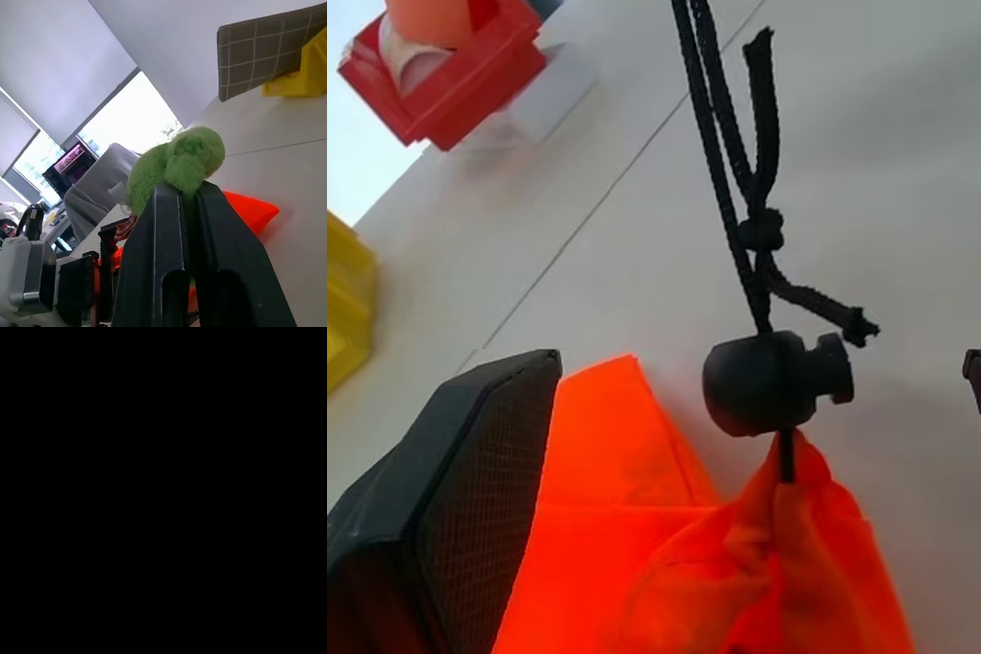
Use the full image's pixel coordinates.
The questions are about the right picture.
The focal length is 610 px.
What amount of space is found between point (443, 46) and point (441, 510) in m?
0.434

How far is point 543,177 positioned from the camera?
1.276 ft

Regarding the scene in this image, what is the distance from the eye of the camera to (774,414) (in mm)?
88

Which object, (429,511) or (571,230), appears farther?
(571,230)

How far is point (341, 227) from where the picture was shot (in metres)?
0.455

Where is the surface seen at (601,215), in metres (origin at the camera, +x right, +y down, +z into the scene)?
(-0.026, -0.056, 0.307)

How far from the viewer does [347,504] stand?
0.208 ft

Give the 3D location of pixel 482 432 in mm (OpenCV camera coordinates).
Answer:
(-20, 12, 72)

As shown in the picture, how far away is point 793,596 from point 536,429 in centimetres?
4.7

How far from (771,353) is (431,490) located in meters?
0.049

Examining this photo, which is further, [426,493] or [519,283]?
[519,283]

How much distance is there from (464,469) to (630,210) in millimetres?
237

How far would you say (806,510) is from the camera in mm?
95

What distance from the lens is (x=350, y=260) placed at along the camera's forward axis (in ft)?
1.436

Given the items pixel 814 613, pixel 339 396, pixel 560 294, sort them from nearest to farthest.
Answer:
pixel 814 613
pixel 560 294
pixel 339 396

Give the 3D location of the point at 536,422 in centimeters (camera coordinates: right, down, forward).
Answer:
(-1.8, 1.4, 9.3)

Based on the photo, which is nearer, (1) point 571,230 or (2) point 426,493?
(2) point 426,493

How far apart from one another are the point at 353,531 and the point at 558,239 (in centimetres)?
26.9

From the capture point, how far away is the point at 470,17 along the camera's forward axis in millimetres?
410

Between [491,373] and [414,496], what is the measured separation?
0.083 feet

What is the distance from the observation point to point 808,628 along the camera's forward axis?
0.090m

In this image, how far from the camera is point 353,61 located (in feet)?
1.365

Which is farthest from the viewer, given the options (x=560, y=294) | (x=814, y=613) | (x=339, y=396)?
(x=339, y=396)
